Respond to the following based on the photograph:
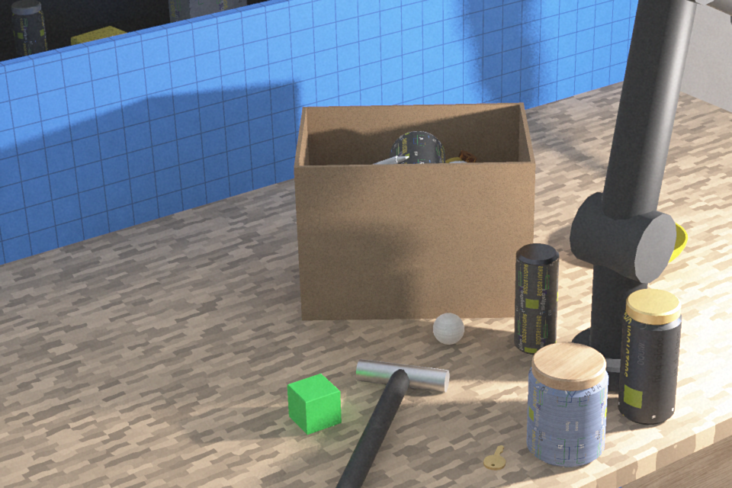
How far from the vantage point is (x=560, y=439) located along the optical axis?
1.657 m

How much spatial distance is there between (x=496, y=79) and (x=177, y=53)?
2.003ft

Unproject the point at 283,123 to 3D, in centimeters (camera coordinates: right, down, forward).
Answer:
(-12.7, -18.6, 232.7)

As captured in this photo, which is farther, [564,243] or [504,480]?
[564,243]

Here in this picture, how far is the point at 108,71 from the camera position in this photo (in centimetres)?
212.5

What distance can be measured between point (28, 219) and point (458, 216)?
0.639 meters

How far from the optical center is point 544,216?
2234 mm

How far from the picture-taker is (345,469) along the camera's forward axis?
165.0 centimetres

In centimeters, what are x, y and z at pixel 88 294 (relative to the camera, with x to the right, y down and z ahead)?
(-37.8, 6.9, 206.0)

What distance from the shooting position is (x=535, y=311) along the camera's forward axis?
1858 millimetres

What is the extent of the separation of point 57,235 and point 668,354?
0.928m

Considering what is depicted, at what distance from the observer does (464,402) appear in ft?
5.908

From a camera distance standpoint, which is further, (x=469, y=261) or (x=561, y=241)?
(x=561, y=241)

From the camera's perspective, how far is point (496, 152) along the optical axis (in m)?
2.079

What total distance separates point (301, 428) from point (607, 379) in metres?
0.359

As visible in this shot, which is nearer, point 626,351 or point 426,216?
point 626,351

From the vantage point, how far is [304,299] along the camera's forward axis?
6.455 ft
